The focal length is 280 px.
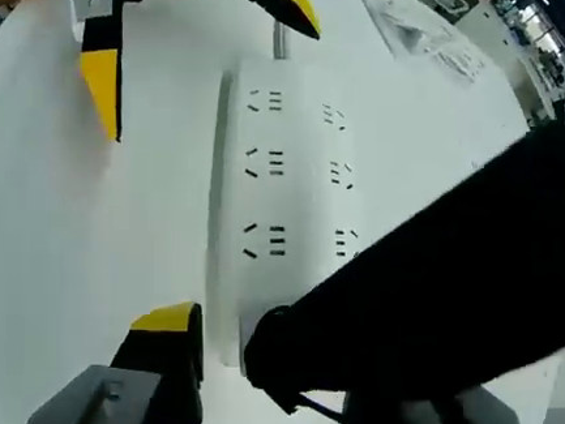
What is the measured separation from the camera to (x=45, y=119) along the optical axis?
14.4cm

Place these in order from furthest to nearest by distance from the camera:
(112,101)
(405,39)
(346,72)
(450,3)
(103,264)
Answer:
(450,3), (405,39), (346,72), (103,264), (112,101)

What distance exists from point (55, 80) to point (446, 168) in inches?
17.44

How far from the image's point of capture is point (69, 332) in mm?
126

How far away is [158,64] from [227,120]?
3.31 inches

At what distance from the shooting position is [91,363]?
127 millimetres

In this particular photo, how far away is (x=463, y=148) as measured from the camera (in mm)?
355

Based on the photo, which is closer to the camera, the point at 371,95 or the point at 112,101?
the point at 112,101

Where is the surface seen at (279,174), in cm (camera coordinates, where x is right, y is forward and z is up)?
(-0.2, 17.7, 2.4)

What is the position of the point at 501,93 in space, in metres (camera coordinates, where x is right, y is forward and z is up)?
(0.665, 0.571, 0.334)

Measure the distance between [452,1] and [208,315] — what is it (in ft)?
11.59

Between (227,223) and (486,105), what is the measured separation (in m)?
0.63

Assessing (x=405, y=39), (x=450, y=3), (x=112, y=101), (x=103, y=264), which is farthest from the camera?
(x=450, y=3)

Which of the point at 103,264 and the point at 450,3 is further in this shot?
the point at 450,3

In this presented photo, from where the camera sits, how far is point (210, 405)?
0.15 metres

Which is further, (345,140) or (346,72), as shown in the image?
(346,72)

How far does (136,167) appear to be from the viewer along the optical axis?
171mm

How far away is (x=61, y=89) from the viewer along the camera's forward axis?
153 millimetres

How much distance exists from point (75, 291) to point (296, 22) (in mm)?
251

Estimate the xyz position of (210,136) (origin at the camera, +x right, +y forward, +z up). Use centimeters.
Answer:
(-5.4, 19.8, 5.7)

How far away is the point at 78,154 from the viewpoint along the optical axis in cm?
15.4

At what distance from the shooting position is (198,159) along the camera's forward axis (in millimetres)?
190

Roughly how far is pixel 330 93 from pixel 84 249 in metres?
0.23
